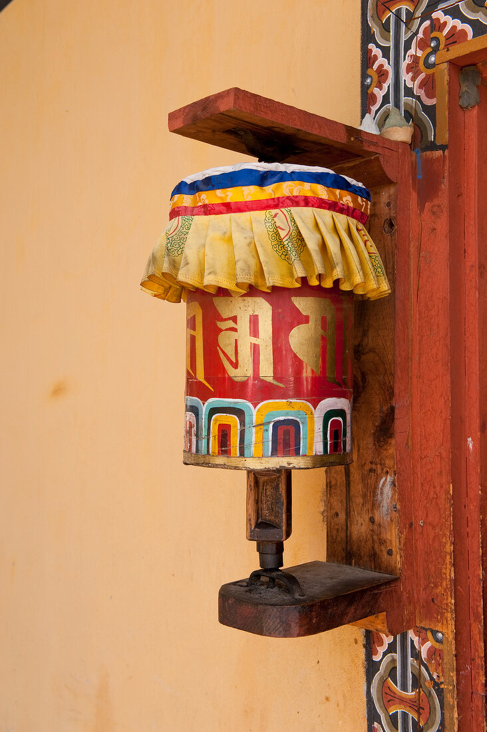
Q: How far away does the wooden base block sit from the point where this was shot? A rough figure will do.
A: 5 ft
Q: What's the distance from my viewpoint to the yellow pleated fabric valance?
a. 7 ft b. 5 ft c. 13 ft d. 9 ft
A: b.
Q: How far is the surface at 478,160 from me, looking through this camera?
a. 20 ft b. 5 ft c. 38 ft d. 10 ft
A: b.
